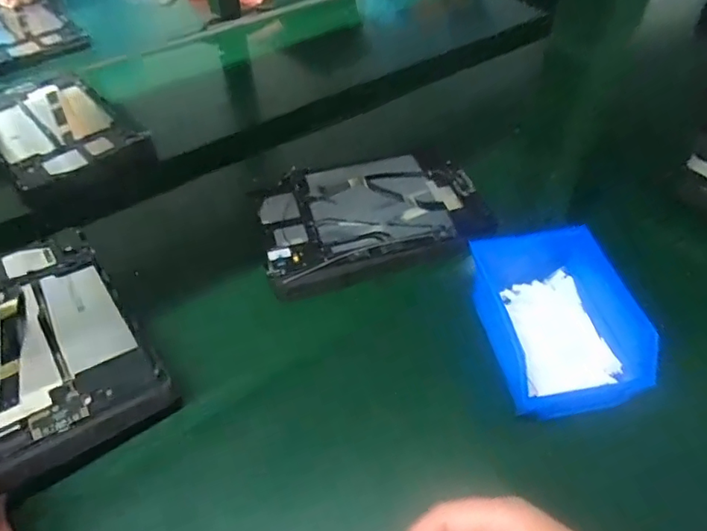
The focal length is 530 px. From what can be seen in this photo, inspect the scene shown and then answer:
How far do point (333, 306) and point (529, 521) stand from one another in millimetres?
259

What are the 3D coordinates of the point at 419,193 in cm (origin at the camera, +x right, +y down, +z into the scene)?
(7.2, -7.9, 57.8)

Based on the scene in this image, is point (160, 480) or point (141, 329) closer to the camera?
point (160, 480)

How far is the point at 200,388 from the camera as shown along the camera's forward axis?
43.6 centimetres

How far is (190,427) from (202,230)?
7.94 inches

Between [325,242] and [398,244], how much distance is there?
7.4cm

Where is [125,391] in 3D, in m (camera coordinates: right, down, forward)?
(-0.174, 0.096, 0.402)

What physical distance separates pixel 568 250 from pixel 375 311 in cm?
18.4

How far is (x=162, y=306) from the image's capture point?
0.464 m

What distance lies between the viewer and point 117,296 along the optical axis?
0.478m

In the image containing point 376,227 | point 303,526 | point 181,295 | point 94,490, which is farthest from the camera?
point 376,227

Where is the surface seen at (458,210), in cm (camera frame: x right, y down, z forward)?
(11.1, -5.8, 55.9)

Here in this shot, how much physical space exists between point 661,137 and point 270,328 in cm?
46.1

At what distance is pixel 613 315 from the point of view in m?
0.425

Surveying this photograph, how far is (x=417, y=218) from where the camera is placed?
558 mm

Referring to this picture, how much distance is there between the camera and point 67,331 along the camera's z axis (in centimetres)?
44.7

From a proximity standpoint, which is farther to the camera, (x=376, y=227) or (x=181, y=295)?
(x=376, y=227)

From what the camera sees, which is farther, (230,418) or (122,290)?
(122,290)

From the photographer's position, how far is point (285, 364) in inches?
18.36

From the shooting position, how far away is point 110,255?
1.684 ft

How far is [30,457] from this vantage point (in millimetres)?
360

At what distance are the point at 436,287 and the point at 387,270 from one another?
50 mm

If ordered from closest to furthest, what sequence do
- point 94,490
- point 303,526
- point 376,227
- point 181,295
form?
1. point 94,490
2. point 303,526
3. point 181,295
4. point 376,227
